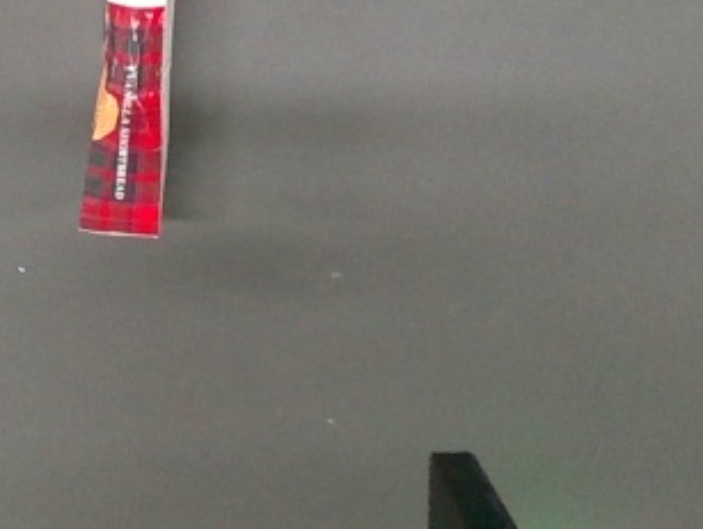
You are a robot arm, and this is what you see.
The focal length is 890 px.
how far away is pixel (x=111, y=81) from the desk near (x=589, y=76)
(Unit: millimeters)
Roughly 296 millimeters in a straight line.
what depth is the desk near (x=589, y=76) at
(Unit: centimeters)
Maybe 55.5 centimeters.
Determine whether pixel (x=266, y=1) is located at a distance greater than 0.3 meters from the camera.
Yes
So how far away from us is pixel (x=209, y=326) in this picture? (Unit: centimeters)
Somewhere near 59.8 centimeters.
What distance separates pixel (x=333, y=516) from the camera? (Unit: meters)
I'd estimate 0.681 meters.
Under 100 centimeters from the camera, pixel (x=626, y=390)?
Yes
